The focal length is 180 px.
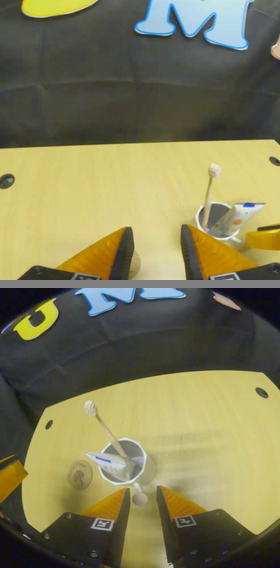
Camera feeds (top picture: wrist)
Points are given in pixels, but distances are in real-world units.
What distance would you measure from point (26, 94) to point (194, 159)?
627mm

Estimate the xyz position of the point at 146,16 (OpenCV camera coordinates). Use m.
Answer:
(0.006, -0.439, 0.437)

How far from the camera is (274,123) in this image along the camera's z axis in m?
0.688

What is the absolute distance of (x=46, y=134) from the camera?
62.1 cm

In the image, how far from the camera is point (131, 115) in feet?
2.059

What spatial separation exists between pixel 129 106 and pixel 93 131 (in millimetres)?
168

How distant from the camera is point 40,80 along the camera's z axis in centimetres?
51.7

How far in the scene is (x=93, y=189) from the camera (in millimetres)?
392

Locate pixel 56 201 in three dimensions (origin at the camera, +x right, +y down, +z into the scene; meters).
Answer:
(-0.188, 0.151, 0.345)

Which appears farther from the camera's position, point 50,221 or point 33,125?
point 33,125

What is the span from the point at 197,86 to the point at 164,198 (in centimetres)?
43.9

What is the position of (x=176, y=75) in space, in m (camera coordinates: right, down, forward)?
(0.117, -0.248, 0.556)

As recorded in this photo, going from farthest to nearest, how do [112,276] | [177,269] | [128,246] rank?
1. [177,269]
2. [128,246]
3. [112,276]

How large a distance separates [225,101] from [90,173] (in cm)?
55.3

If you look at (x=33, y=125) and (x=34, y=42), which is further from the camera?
(x=33, y=125)

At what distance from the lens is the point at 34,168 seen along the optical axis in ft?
1.402

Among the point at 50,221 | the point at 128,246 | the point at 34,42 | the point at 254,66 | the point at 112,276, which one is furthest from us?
the point at 254,66

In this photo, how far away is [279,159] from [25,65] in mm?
1035

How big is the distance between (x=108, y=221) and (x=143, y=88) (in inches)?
18.25

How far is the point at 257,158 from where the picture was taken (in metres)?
0.554

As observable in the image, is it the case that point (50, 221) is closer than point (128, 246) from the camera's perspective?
No

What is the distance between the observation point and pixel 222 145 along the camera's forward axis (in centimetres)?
61.1

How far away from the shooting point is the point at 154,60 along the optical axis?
529 millimetres
